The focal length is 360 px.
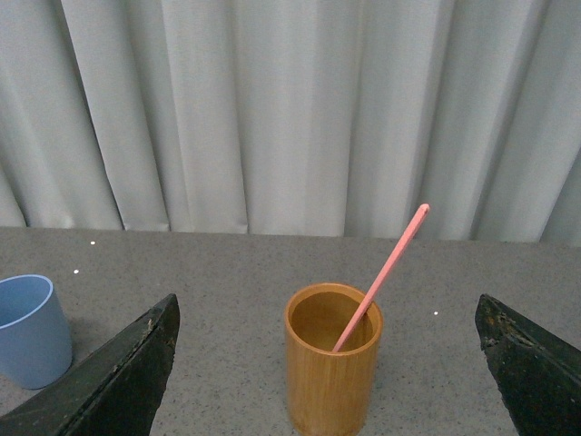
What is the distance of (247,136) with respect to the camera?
0.575 metres

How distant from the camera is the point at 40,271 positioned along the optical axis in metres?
0.552

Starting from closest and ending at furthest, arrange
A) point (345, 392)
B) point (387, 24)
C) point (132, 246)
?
1. point (345, 392)
2. point (387, 24)
3. point (132, 246)

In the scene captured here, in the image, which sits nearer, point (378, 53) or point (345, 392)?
point (345, 392)

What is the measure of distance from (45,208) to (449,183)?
0.723m

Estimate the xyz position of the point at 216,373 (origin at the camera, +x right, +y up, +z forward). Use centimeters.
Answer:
(-8.2, -16.7, 39.7)

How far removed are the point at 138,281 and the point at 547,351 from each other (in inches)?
21.16

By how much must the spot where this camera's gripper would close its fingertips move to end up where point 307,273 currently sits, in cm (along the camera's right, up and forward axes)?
(1.7, -5.5, 44.7)

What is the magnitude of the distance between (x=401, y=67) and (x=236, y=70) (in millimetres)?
237

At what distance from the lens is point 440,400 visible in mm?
372

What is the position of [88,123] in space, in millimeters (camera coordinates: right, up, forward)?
(-315, 153, 558)

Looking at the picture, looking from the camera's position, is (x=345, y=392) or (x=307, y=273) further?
(x=307, y=273)

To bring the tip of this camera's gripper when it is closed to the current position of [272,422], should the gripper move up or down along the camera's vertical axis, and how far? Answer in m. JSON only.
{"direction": "down", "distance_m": 0.173}

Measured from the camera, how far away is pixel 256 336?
1.450ft

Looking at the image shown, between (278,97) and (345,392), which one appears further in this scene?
(278,97)

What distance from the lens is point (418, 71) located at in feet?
1.654

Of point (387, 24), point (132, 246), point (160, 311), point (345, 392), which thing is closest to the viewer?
point (160, 311)

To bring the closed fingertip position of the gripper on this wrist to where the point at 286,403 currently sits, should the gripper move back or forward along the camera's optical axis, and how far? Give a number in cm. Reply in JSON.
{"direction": "forward", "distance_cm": 26.7}

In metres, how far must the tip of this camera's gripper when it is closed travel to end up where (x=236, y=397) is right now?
0.323

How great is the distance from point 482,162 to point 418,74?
175 millimetres

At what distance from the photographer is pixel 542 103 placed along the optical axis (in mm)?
550

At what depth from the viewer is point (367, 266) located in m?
0.562

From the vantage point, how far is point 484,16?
0.490m

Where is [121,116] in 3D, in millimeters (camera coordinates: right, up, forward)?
(-249, 155, 527)

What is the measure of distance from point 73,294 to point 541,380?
1.857 ft

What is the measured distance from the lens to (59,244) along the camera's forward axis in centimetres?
60.9
